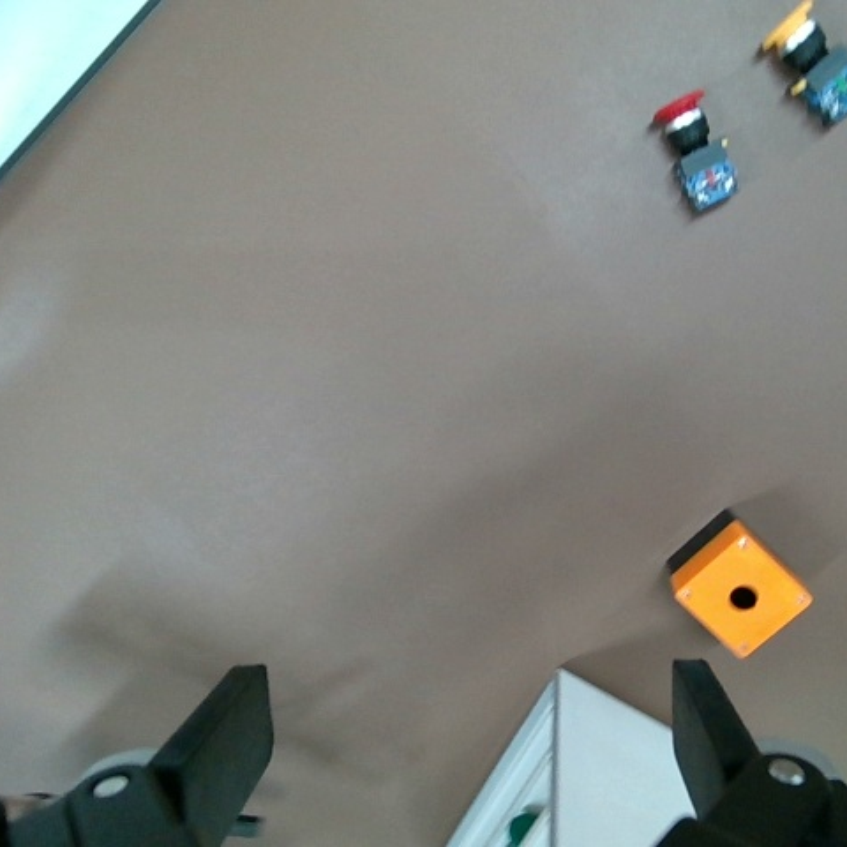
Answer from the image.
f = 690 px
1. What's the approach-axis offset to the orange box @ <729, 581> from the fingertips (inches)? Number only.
13.6
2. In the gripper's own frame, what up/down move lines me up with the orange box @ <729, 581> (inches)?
down by 3.9
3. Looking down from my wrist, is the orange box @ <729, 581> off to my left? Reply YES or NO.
NO
